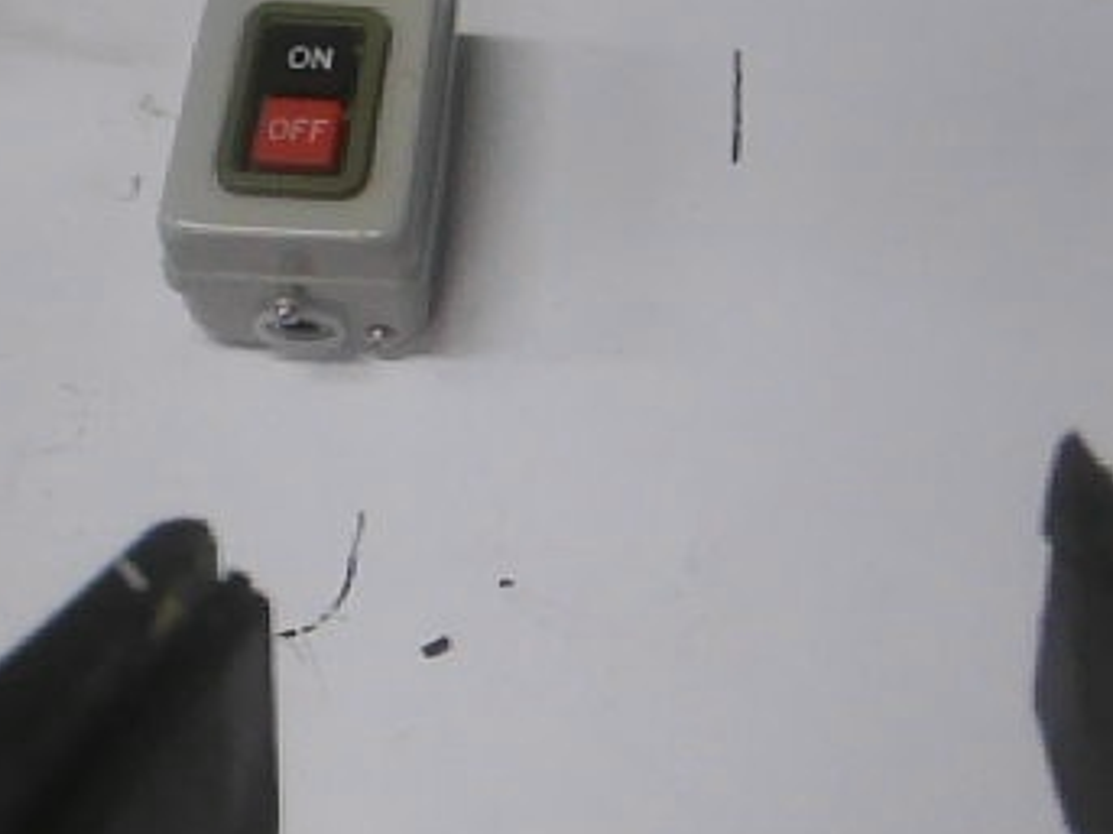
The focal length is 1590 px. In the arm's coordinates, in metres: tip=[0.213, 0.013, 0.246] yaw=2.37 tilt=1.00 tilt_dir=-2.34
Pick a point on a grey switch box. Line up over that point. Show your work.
Grey switch box: at (309, 160)
Going straight down, the gripper lands: below the image
Error right in the image ≈ -0.073 m
Error up in the image ≈ 0.168 m
Image right, in the arm's axes = (cos(yaw), sin(yaw)) = (cos(2.37), sin(2.37)) = (-0.717, 0.697)
Image up, in the arm's axes = (-sin(yaw), cos(yaw)) = (-0.697, -0.717)
Move = error right · image right + error up · image up = -0.073 · (-0.717, 0.697) + 0.168 · (-0.697, -0.717) = (-0.065, -0.171) m
Target = tip + move = (0.213, 0.013) + (-0.065, -0.171) = (0.148, -0.158) m
Length of the move = √((-0.065)² + (-0.171)²) = 0.183 m
Lined up to begin with (within 0.02 m)? 0.183 ≥ 0.02, so no
